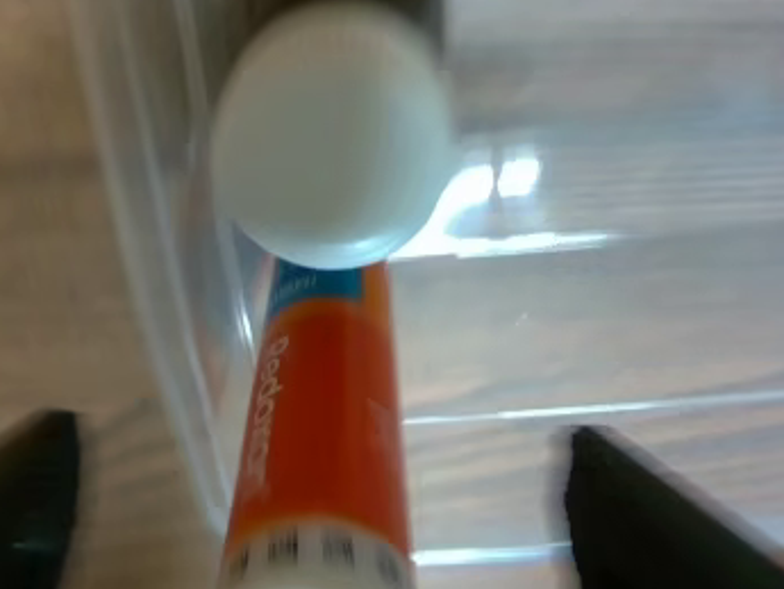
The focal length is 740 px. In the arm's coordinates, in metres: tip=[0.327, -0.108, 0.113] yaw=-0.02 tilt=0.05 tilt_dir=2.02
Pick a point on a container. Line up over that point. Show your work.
Container: at (716, 269)
Going straight down, the gripper lands at: (325, 136)
Gap right in the image ≈ 0.118 m
Gap up in the image ≈ -0.040 m
Image right, in the arm's axes = (cos(yaw), sin(yaw)) = (cos(-0.02), sin(-0.02)) = (1.000, -0.020)
Image up, in the arm's axes = (-sin(yaw), cos(yaw)) = (0.020, 1.000)
Move = gap right × image right + gap up × image up = 0.118 × (1.000, -0.020) + (-0.040) × (0.020, 1.000) = (0.117, -0.042) m
Target = tip + move = (0.327, -0.108) + (0.117, -0.042) = (0.444, -0.150) m
Distance to move = √(0.117² + (-0.042)²) = 0.124 m
Lined up already (within 0.02 m)? 0.124 ≥ 0.02, so no
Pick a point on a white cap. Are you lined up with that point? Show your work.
White cap: at (332, 117)
Going straight down, the gripper lands at: (325, 136)
Gap right in the image ≈ 0.002 m
Gap up in the image ≈ 0.044 m
Image right, in the arm's axes = (cos(yaw), sin(yaw)) = (cos(-0.02), sin(-0.02)) = (1.000, -0.020)
Image up, in the arm's axes = (-sin(yaw), cos(yaw)) = (0.020, 1.000)
Move = gap right × image right + gap up × image up = 0.002 × (1.000, -0.020) + 0.044 × (0.020, 1.000) = (0.003, 0.044) m
Target = tip + move = (0.327, -0.108) + (0.003, 0.044) = (0.330, -0.064) m
Distance to move = √(0.003² + 0.044²) = 0.044 m
Lined up (within 0.02 m)? 0.044 ≥ 0.02, so no
